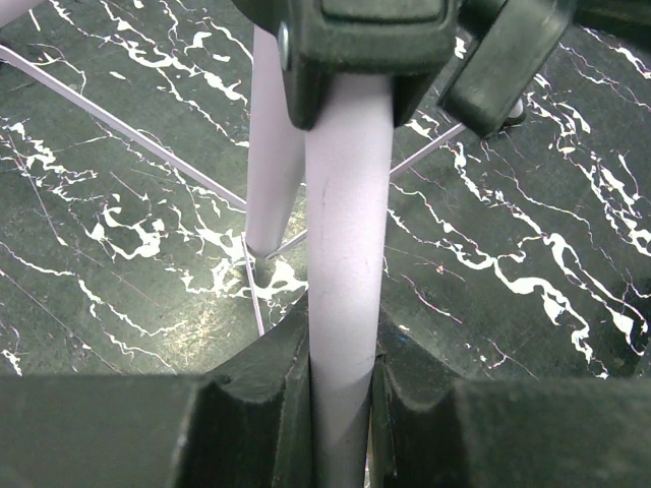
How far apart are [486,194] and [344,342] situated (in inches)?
10.94

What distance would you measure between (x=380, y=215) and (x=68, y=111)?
28.3cm

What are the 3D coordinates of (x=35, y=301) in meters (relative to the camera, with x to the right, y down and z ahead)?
(-0.161, 0.032, 0.251)

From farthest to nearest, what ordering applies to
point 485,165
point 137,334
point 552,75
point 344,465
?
point 552,75
point 485,165
point 137,334
point 344,465

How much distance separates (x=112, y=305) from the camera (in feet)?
0.84

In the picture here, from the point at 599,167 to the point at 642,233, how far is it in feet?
0.21

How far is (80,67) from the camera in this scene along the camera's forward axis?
293mm

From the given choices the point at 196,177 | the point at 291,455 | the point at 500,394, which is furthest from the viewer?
the point at 196,177

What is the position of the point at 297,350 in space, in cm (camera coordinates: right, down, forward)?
(-0.6, 2.2, 9.2)

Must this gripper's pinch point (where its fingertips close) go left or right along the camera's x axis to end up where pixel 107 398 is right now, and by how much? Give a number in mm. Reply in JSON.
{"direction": "left", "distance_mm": 22}

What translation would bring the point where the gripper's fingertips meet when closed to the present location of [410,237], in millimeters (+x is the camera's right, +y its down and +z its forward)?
(54, -24, 156)

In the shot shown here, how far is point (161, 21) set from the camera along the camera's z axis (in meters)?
0.31

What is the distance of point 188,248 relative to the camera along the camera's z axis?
27.4 cm

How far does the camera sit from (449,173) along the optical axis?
32.5cm

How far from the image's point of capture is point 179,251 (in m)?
0.27

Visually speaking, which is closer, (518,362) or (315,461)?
(315,461)

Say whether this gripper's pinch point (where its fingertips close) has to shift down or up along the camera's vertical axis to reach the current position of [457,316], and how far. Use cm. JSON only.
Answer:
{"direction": "down", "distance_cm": 3.0}

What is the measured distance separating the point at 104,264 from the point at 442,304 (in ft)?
0.70

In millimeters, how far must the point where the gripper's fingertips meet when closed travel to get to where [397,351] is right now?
59

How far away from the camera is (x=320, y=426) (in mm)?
91

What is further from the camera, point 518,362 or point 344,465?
point 518,362

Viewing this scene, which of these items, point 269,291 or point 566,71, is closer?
point 269,291

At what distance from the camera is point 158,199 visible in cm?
27.9

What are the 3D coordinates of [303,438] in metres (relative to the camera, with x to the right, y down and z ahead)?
(-0.004, 0.034, 0.077)

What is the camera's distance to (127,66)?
0.30 meters

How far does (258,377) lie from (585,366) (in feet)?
1.01

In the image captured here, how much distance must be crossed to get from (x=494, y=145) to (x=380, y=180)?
1.008 feet
